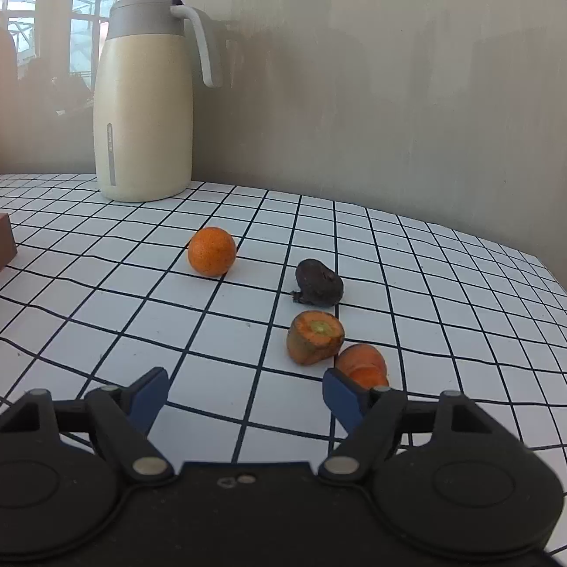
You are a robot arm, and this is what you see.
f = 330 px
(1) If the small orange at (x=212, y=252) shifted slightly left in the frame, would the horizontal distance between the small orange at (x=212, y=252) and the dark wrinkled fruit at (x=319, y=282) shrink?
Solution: no
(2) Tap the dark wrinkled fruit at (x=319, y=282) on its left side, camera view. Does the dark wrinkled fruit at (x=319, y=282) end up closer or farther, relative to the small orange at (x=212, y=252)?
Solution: farther
